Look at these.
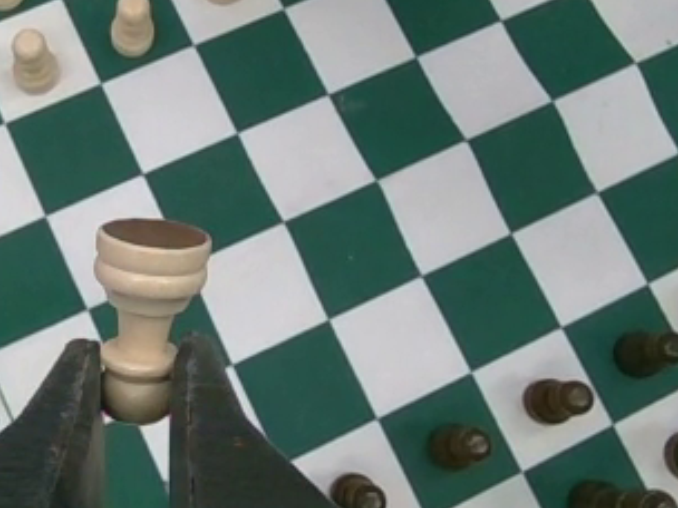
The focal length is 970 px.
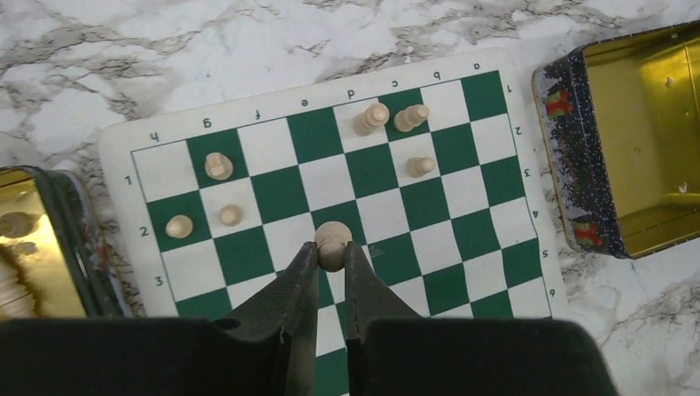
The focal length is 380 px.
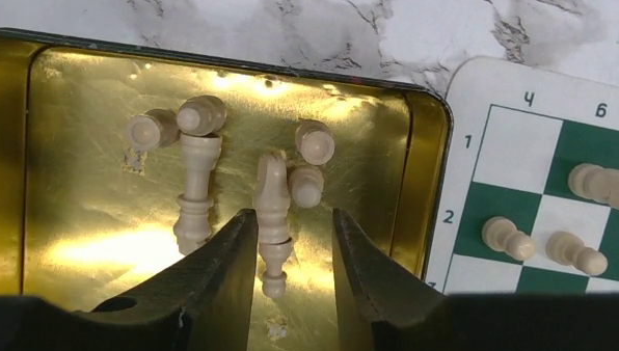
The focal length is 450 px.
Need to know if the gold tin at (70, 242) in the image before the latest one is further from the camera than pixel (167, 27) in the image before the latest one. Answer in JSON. {"estimate": false}
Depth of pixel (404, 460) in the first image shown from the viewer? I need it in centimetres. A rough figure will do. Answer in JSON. {"estimate_cm": 33}
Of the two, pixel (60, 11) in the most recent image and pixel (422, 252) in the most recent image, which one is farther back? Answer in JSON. {"estimate": "pixel (60, 11) in the most recent image"}
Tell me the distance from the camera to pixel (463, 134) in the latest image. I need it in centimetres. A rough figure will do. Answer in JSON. {"estimate_cm": 21}
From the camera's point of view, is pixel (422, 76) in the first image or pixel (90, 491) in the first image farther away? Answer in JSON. {"estimate": "pixel (422, 76) in the first image"}
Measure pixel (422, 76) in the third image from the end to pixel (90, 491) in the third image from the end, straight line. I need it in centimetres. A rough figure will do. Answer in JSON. {"estimate_cm": 30}
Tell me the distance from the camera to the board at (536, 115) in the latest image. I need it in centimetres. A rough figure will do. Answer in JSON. {"estimate_cm": 21}
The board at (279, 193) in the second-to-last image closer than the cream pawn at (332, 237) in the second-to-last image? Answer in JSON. {"estimate": false}
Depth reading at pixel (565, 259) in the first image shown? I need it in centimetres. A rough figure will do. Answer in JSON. {"estimate_cm": 36}
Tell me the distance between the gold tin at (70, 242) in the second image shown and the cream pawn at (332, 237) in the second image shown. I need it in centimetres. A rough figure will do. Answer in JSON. {"estimate_cm": 17}
